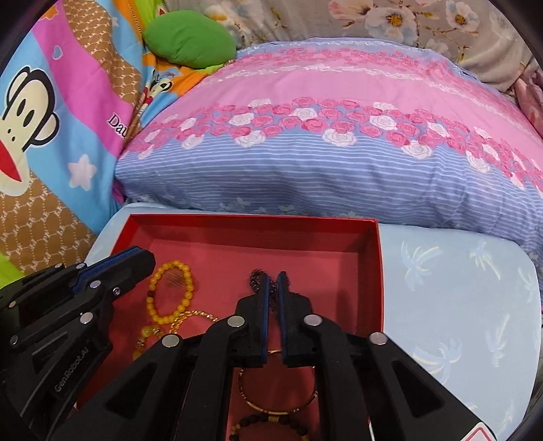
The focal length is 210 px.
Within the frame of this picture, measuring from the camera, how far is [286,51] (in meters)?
0.53

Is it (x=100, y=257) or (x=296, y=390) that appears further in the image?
(x=100, y=257)

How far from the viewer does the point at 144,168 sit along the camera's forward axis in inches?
10.82

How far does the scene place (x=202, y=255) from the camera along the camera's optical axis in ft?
0.66

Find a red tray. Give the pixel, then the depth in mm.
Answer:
(251,221), 159 mm

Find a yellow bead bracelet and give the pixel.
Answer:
(170, 292)

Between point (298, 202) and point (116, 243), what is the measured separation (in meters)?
0.20

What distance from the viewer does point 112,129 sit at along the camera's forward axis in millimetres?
287

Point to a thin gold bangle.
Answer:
(278, 404)

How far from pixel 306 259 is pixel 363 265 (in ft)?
0.16

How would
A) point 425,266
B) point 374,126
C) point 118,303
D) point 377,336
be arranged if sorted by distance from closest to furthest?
point 377,336, point 425,266, point 118,303, point 374,126

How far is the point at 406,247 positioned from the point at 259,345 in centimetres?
15.8

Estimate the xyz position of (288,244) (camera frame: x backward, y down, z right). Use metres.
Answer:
(-0.176, 0.013, 0.013)

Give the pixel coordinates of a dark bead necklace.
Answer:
[255,275]

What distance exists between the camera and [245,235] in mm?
178

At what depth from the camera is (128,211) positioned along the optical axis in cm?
28.2

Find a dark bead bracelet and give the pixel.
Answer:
(272, 424)

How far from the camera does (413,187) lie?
0.570 feet

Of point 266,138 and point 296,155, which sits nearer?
point 296,155

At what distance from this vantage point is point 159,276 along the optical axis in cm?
19.4

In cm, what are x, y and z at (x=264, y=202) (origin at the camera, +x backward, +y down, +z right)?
(-24.9, -3.1, -1.0)

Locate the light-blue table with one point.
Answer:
(458, 288)

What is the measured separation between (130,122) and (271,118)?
1.043ft
